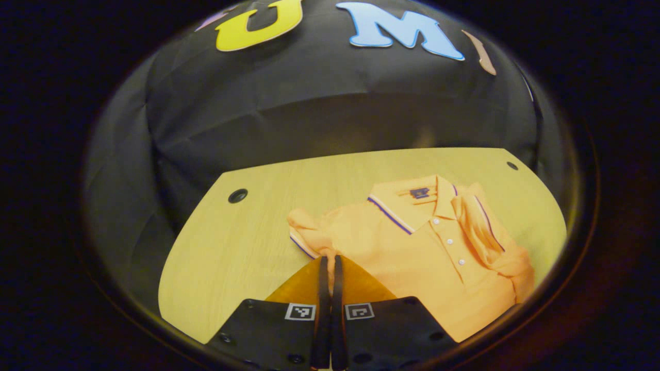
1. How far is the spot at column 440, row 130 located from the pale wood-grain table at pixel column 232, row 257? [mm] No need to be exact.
Approximately 675 millimeters.
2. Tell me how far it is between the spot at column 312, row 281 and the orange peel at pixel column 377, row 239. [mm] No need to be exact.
I don't see the orange peel anywhere in the frame.
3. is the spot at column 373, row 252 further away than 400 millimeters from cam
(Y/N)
N.
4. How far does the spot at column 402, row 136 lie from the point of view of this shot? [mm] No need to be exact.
Approximately 454 millimeters.
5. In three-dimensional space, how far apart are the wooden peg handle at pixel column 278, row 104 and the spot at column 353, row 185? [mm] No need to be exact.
This photo doesn't show any wooden peg handle.
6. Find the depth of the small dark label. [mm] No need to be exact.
Approximately 285 millimeters.
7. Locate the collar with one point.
column 392, row 211
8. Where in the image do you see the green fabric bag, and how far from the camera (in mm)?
I don't see the green fabric bag anywhere in the frame.
